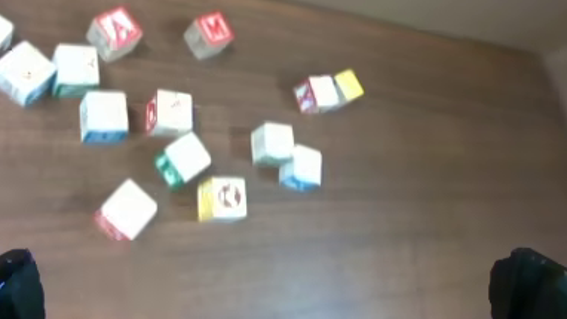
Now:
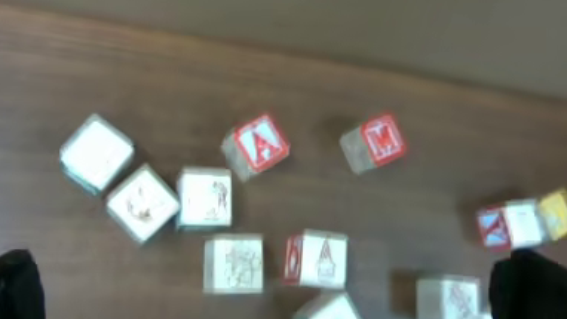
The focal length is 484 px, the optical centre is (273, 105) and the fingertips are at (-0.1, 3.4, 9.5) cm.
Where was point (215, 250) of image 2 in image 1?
[88, 102]
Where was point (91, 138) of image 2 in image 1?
out of view
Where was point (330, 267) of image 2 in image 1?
[179, 113]
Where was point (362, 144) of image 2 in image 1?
[200, 32]
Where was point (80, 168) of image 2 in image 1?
out of view
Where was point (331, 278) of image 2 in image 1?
[181, 121]
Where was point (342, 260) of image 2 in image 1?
[189, 109]
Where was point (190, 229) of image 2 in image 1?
[66, 89]
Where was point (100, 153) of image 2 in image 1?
out of view
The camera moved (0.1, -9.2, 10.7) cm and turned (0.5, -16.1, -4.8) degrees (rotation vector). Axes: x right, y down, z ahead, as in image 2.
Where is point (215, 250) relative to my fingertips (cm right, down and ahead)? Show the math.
In image 1: (88, 102)
Lens distortion: small
Without the rotation = (88, 102) rotated by (-0.5, 16.1, 4.8) degrees = (233, 97)
Parallax in y = 97 - 250 = -153 px
Pixels from centre = 97 - 105 = -8 px
Depth = (focal length * move down - pixels from centre * move ahead) / parallax = (484 * (-9.2) - (-8) * 10.7) / (-153) = (-4452.8 - (-85.6)) / (-153) = -4367.2 / (-153) = 28.5 cm
Right of the camera = (x - centre x) * depth / focal length = (215 - 273) * 28.5 / 484 = -3.4 cm
Down from the camera = (y - centre y) * depth / focal length = (250 - 105) * 28.5 / 484 = 8.5 cm
Offset = (right, down, depth) - fingertips = (-3.4, 8.5, 28.5) - (-0.1, 3.4, 9.5) = (-3.3, 5.1, 19.0) cm
Would closing now pinch that exact spot? no
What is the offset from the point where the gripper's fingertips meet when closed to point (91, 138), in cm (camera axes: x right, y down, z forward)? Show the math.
In image 1: out of view, so can't triangulate
Depth by eye ~ 27.7 cm
Right of the camera = (x - centre x) * depth / focal length = (91 - 273) * 27.7 / 484 = -10.4 cm
Down from the camera = (y - centre y) * depth / focal length = (138 - 105) * 27.7 / 484 = 1.9 cm
Offset = (right, down, depth) - fingertips = (-10.4, 1.9, 27.7) - (-0.1, 3.4, 9.5) = (-10.3, -1.5, 18.2) cm
Would closing now pinch that exact spot? no
